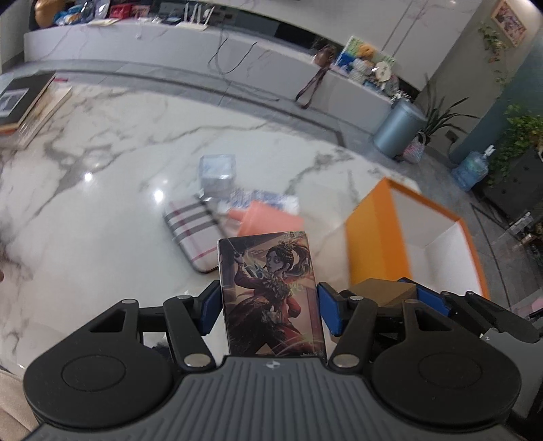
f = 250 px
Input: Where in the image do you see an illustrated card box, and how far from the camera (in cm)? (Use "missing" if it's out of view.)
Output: <269, 295>, 13.9 centimeters
